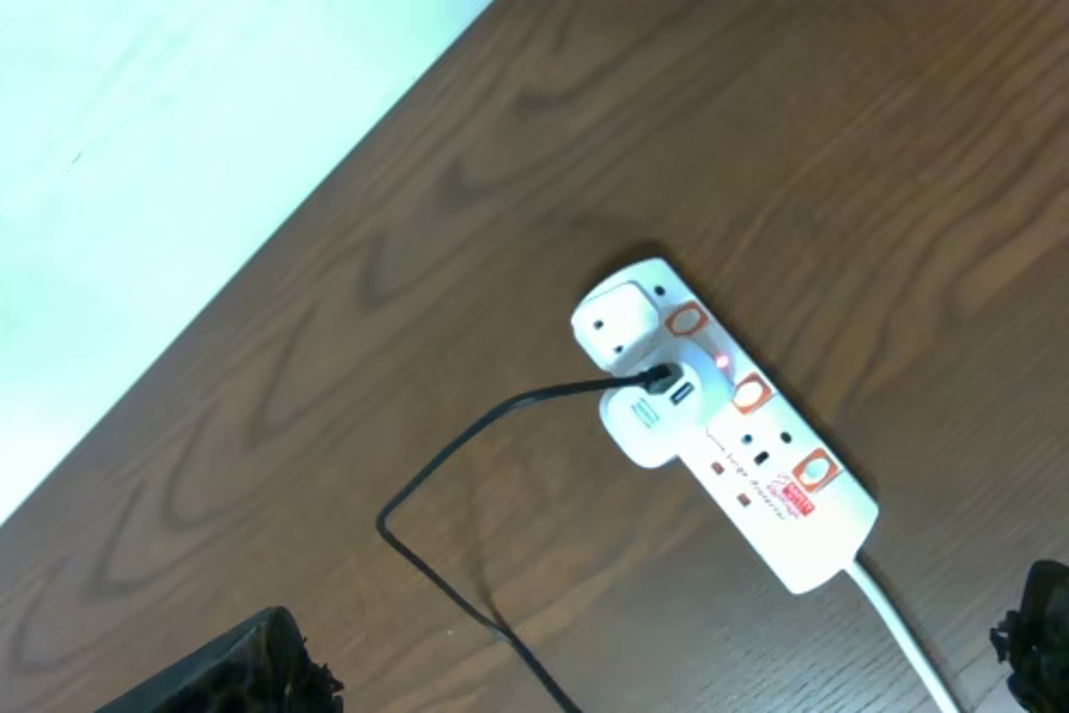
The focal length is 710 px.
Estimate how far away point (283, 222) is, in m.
0.510
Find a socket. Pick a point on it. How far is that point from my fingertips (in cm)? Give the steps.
Where the fingertips would meet: pixel (635, 647), depth: about 9.5 cm
Socket: pixel (785, 490), depth: about 38.3 cm
Forward = object depth - fingertip depth = 38.3 - 9.5 = 28.8 cm
Right of the fingertips: about 8.1 cm
Down from the fingertips: about 2.1 cm
Distance = sqrt(forward^2 + right^2 + down^2) = sqrt(28.8^2 + 8.1^2 + 2.1^2) = 30.0 cm
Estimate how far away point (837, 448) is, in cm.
39.9
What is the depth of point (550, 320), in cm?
44.9
